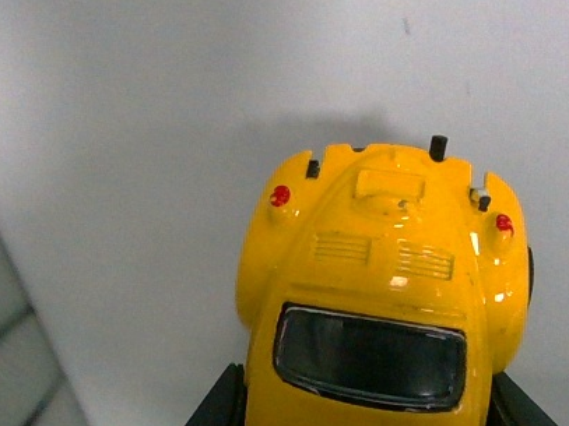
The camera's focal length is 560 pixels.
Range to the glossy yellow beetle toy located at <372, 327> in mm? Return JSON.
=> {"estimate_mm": 73}
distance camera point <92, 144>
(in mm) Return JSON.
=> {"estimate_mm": 138}
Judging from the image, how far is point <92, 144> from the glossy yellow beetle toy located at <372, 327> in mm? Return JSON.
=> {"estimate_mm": 93}
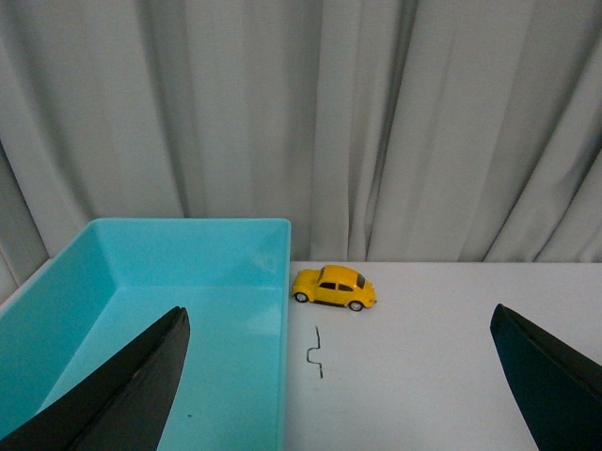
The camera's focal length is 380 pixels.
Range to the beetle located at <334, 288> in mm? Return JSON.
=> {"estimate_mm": 457}
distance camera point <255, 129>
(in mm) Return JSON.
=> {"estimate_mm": 447}
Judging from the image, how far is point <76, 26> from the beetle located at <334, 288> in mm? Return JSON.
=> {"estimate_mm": 404}
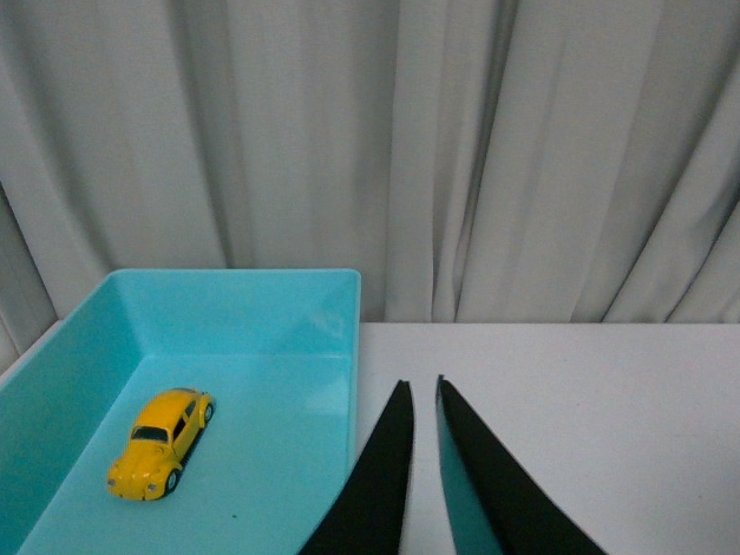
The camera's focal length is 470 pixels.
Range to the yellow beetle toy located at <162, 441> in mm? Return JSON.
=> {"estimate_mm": 363}
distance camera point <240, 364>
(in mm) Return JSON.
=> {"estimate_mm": 490}
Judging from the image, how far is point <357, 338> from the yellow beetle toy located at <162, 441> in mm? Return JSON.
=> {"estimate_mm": 171}
